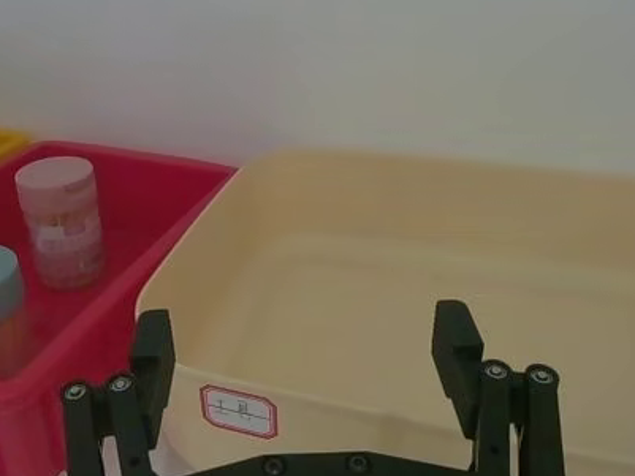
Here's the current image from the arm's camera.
Operator: Check whether the distance from the camera to pixel column 263, row 71 is below 200 mm. Answer yes or no.
Robot: No.
Operator: What distance separates pixel column 151, row 18 from the camera, in millimetres? Answer in a sentence.
Robot: Pixel column 151, row 18 sits 439 mm from the camera.
Operator: Pixel column 607, row 277 or pixel column 214, row 472: which one is farther away from the camera? Answer in a sentence.
Robot: Of pixel column 607, row 277 and pixel column 214, row 472, the more remote from the camera is pixel column 607, row 277.
Operator: Guess how far pixel column 70, row 119 is from the lens. Answer in millimetres. Answer in a sentence.
Robot: The camera depth at pixel column 70, row 119 is 495 mm.
Operator: Pixel column 173, row 313 vs pixel column 349, row 37, which is nearer the lens? Answer in a sentence.
Robot: Of pixel column 173, row 313 and pixel column 349, row 37, the one in front from the camera's view is pixel column 173, row 313.
Operator: How far apart are pixel column 263, row 71 and pixel column 151, row 18 in real space, point to point, in millimetres? Answer in a sentence.
Robot: The real-world distance between pixel column 263, row 71 and pixel column 151, row 18 is approximately 92 mm.
